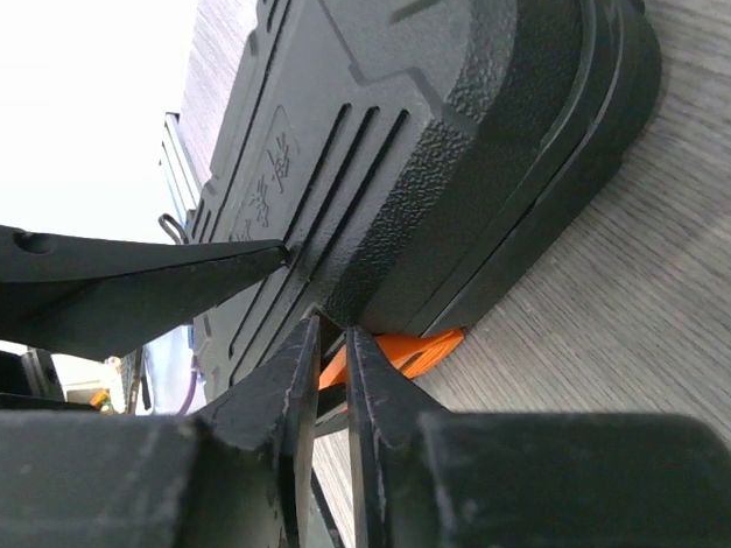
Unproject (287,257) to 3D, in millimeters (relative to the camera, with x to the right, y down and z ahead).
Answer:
(-28, -6, 176)

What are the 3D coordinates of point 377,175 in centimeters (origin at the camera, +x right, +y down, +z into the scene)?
(0.3, -2.5, 12.8)

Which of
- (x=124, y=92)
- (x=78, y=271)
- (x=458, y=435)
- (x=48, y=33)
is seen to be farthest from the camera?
(x=124, y=92)

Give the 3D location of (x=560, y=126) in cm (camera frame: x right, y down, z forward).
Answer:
(4.2, -3.2, 11.2)

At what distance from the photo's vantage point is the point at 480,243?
0.443ft

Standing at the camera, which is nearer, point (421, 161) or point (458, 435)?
point (458, 435)

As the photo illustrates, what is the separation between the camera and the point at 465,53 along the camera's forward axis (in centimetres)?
10.3

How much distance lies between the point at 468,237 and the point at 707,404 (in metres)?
0.071

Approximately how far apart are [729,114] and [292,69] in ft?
0.412

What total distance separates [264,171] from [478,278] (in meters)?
0.097

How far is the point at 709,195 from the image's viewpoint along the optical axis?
12.6 centimetres

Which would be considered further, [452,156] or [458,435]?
[452,156]

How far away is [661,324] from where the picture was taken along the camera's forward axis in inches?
5.33

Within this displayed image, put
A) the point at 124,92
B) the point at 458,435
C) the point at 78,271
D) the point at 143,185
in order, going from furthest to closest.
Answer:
the point at 143,185, the point at 124,92, the point at 78,271, the point at 458,435

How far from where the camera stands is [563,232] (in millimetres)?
160

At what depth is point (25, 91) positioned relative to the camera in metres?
0.570

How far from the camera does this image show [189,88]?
57.0 cm

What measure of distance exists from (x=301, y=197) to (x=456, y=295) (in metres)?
0.060

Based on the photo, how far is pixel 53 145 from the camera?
2.047ft

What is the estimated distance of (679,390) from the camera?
13.2cm

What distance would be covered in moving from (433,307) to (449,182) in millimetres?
49

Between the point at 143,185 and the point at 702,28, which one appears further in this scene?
the point at 143,185

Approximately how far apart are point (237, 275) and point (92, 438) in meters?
0.133
